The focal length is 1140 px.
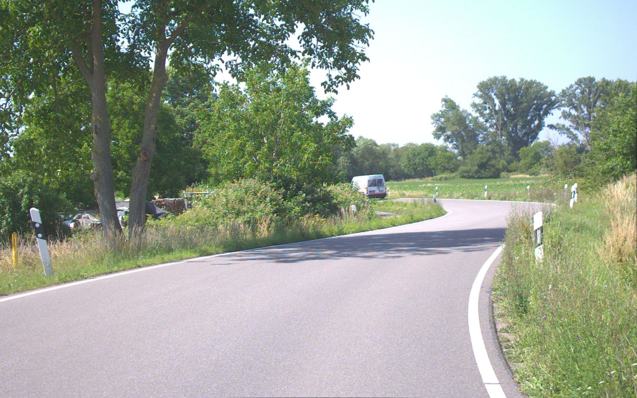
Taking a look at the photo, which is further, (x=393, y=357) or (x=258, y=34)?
(x=258, y=34)

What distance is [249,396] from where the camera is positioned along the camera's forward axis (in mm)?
8030

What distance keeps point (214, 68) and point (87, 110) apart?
4.53 metres

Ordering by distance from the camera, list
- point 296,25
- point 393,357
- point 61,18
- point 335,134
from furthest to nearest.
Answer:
point 335,134 → point 296,25 → point 61,18 → point 393,357

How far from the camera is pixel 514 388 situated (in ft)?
27.9

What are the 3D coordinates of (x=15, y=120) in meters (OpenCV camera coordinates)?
(-7.47, -1.83, 28.21)

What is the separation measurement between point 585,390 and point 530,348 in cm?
339

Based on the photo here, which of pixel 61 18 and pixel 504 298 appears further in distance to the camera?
pixel 61 18

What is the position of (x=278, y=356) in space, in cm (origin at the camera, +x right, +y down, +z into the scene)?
(-33, 138, 982)

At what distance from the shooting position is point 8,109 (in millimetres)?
28568

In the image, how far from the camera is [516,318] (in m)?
12.7

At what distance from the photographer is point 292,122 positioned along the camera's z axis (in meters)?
56.2

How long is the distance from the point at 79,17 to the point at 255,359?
2135cm

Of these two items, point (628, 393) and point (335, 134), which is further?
point (335, 134)

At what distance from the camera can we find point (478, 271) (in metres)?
18.3

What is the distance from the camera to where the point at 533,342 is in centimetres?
1012

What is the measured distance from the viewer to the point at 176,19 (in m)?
27.3

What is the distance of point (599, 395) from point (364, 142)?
165 feet

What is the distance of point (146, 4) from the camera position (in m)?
26.6

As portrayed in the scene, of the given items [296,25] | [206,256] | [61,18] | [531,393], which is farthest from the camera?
[296,25]

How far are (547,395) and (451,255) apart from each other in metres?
13.5

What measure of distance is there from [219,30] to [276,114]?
26511 millimetres

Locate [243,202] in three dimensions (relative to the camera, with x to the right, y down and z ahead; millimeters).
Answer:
(-2904, 300, 45033)
